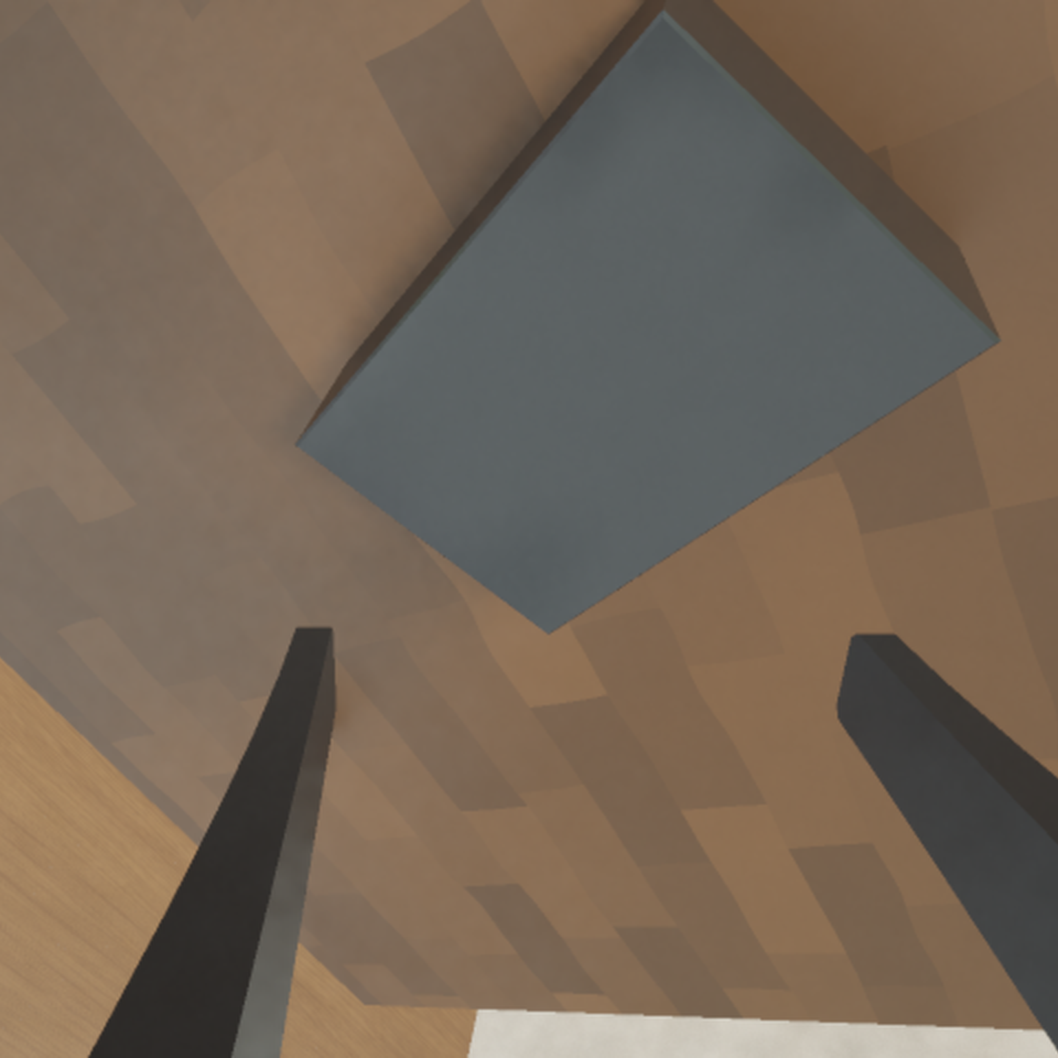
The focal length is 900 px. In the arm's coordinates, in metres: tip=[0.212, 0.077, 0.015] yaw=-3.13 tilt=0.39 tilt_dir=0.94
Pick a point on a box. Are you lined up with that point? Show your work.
Box: pixel (646, 322)
Where the gripper would land: (638, 346)
Offset right in the image ≈ 0.001 m
Offset up in the image ≈ 0.005 m
Image right, in the arm's axes = (cos(yaw), sin(yaw)) = (cos(-3.13), sin(-3.13)) = (-1.000, -0.012)
Image up, in the arm's axes = (-sin(yaw), cos(yaw)) = (0.012, -1.000)
Move = offset right · image right + offset up · image up = 0.001 · (-1.000, -0.012) + 0.005 · (0.012, -1.000) = (-0.001, -0.005) m
Goal = tip + move = (0.212, 0.077) + (-0.001, -0.005) = (0.211, 0.072) m
Length of the move = √((-0.001)² + (-0.005)²) = 0.005 m
Lined up (within 0.02 m)? 0.005 < 0.02, so yes
